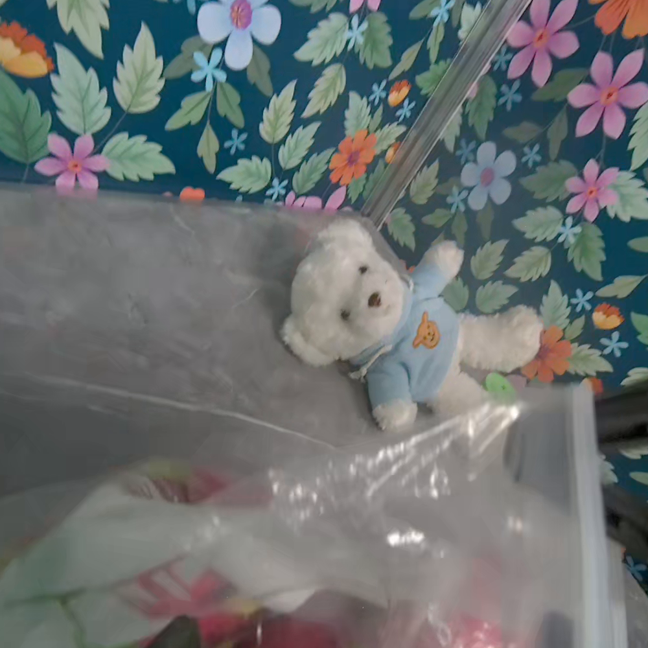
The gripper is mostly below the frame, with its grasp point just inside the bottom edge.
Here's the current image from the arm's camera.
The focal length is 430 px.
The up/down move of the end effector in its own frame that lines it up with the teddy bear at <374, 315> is 0.046 m down.
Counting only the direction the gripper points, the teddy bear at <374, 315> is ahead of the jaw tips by 0.355 m.
